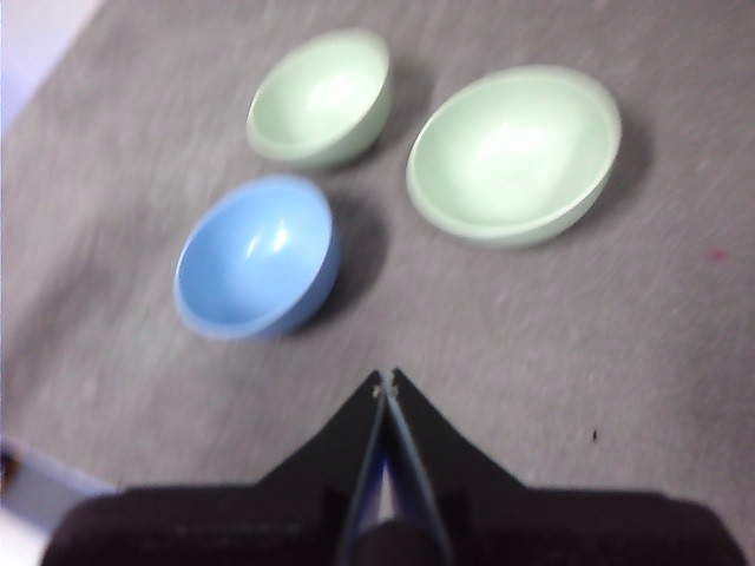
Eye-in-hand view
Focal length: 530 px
<question>If the larger-looking green bowl near column 514, row 153 were pushed directly away from the centre of the photo, which way would it move in the image, right or left?
[A] right [B] left</question>
<answer>[A] right</answer>
<question>Would the larger-looking green bowl near column 514, row 153 have to move rightward in the picture to reach its centre?
[A] yes [B] no</question>
<answer>[B] no</answer>
